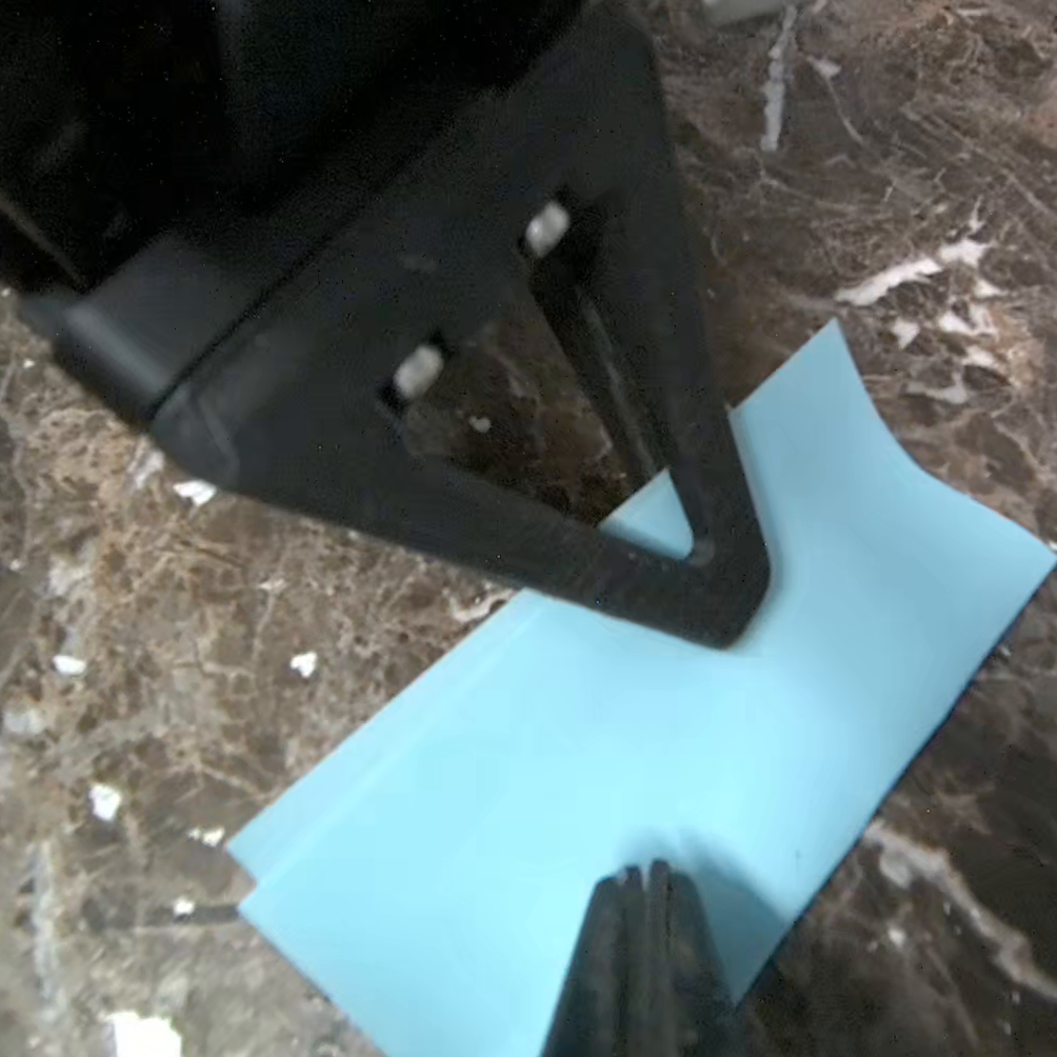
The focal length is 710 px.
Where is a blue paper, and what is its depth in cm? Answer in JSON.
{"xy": [584, 749], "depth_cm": 11.0}
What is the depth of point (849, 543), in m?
0.13
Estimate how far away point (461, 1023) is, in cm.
9.5
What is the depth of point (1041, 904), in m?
0.10
